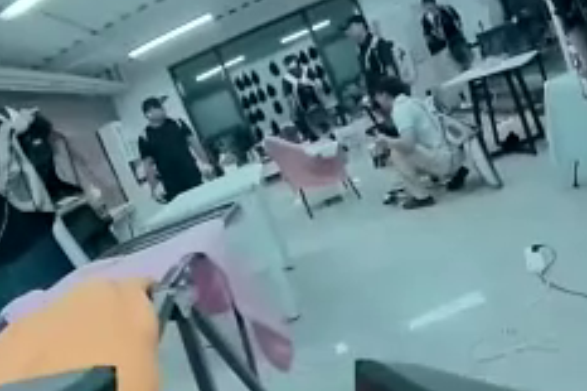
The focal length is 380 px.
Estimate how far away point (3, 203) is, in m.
1.193
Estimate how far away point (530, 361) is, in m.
1.024
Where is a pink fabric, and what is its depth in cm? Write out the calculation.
Pixel: (308, 170)
Edges: (271, 158), (344, 178)
Span in pixels = sqrt((344 - 271)^2 + (178 - 158)^2) = 76 px
Real span: about 71.7 cm
Distance = focal length * real span / span in pixels = 380 * 71.7 / 76 = 358.5 cm
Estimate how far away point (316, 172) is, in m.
3.510
